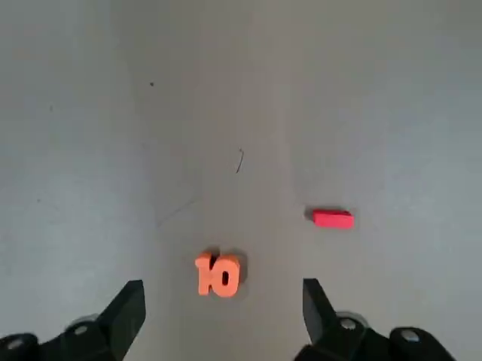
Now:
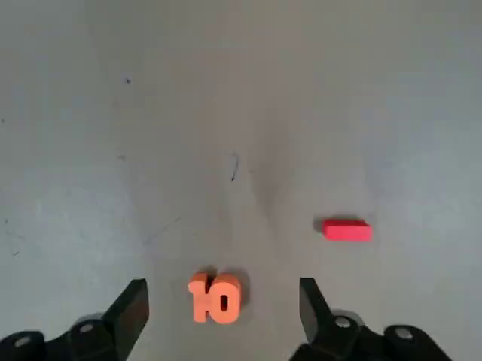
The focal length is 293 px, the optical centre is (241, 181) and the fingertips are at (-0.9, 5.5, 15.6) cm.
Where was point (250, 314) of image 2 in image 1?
[248, 289]
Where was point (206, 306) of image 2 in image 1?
[210, 281]
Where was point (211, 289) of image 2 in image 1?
[214, 266]
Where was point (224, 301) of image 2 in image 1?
[226, 277]
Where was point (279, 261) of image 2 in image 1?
[274, 243]
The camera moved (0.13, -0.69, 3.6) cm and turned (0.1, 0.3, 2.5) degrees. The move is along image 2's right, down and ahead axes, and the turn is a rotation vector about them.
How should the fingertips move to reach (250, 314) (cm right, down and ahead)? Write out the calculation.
Match in image 1: (248, 289)
Lens distortion: small
Corrected for the turn = (248, 289) rotated by (-0.1, -0.3, -2.5) degrees = (251, 289)
Parallax in y = 289 - 314 = -25 px
Pixels from centre = 289 - 181 = 108 px
Depth = (focal length * move down - pixels from centre * move ahead) / parallax = (293 * (-0.69) - 108 * 3.6) / (-25) = (-202.17 - 388.8) / (-25) = -590.97 / (-25) = 23.6 cm
Right of the camera = (x - centre x) * depth / focal length = (250 - 241) * 23.6 / 293 = 0.7 cm
Down from the camera = (y - centre y) * depth / focal length = (314 - 181) * 23.6 / 293 = 10.7 cm
From the fingertips = (right, down, depth) - fingertips = (0.7, 10.7, 23.6) - (-0.9, 5.5, 15.6) = (1.6, 5.2, 8.0) cm
Between the fingers? no
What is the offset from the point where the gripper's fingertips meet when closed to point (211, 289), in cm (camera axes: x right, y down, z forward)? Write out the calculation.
Match in image 1: (214, 266)
Lens distortion: small, but the parallax is too slight for a reliable depth
Estimated depth ~ 22.6 cm
Right of the camera = (x - centre x) * depth / focal length = (211 - 241) * 22.6 / 293 = -2.3 cm
Down from the camera = (y - centre y) * depth / focal length = (289 - 181) * 22.6 / 293 = 8.3 cm
From the fingertips = (right, down, depth) - fingertips = (-2.3, 8.3, 22.6) - (-0.9, 5.5, 15.6) = (-1.4, 2.8, 7.0) cm
Between the fingers? no
